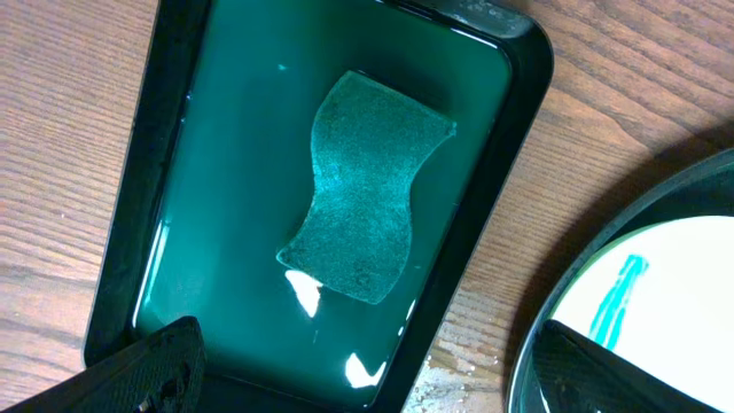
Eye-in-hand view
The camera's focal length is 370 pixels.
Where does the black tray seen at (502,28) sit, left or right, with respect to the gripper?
right
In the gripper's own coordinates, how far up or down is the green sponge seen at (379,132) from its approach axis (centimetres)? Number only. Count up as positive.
2.1
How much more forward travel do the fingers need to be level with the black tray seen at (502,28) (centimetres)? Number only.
14.3
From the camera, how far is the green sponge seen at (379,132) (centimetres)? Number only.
19.8
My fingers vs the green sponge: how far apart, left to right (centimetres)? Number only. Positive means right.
0.5
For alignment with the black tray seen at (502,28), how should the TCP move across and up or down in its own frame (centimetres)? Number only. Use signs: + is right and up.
(7.0, 7.1)
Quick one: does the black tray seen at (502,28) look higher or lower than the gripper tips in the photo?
higher
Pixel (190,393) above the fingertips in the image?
no
